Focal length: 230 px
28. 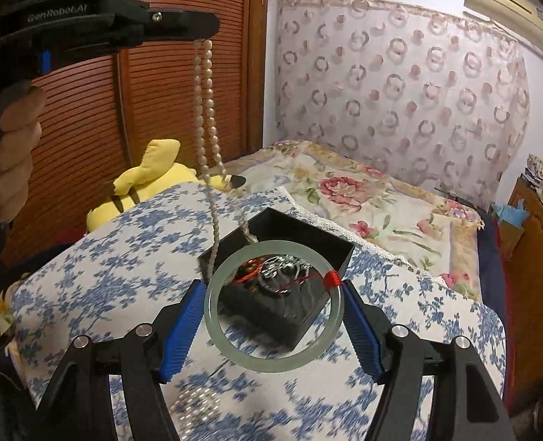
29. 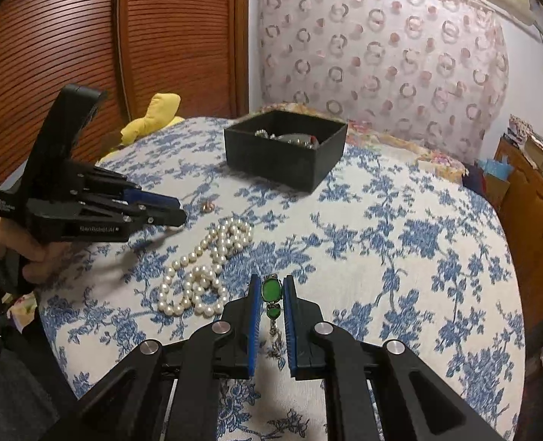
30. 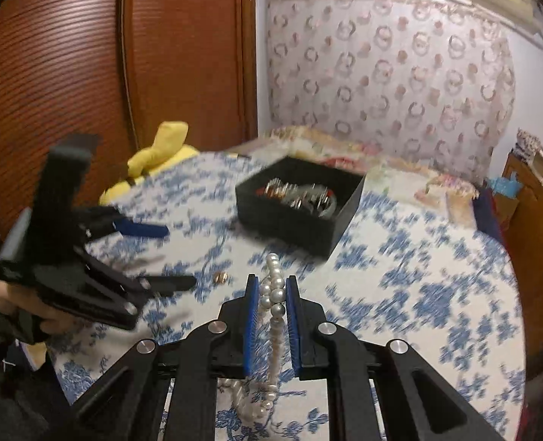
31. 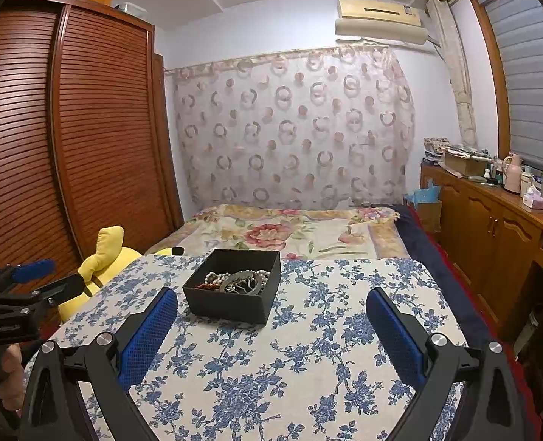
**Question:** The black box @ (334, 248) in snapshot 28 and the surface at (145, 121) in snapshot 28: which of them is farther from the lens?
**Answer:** The surface at (145, 121) in snapshot 28 lies farther out.

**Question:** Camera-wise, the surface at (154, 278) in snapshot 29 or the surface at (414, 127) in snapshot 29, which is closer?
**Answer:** That would be the surface at (154, 278) in snapshot 29.

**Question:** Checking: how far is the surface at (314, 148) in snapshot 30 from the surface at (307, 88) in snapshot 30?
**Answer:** About 102.4 cm.

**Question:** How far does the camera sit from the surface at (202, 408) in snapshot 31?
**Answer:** 19.0 cm, roughly.

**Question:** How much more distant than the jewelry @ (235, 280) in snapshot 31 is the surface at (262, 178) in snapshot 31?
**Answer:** The gap is 182.4 cm.

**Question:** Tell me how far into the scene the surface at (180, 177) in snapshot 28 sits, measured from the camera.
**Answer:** Around 68.1 cm.

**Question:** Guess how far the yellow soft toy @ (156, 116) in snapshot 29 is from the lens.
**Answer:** Estimated at 61.9 cm.

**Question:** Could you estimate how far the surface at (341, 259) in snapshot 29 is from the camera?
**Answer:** It's 19.6 cm away.

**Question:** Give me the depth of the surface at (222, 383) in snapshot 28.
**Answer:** I'd estimate 17.8 cm.

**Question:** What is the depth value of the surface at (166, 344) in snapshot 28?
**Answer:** 6.5 cm or so.

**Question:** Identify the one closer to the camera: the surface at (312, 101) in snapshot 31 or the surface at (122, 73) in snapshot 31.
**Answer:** Should be the surface at (122, 73) in snapshot 31.

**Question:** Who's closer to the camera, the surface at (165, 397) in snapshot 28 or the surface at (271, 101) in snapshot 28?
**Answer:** The surface at (165, 397) in snapshot 28 sits closer.

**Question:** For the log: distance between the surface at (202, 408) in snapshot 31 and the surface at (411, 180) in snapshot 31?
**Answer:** Roughly 236.5 cm in a straight line.

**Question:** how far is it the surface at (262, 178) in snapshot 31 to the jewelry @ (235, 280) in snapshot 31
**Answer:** Straight line: 189.5 cm.

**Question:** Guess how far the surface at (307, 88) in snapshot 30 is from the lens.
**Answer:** About 190.9 cm.

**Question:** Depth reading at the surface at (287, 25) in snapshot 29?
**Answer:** It's about 158.9 cm away.

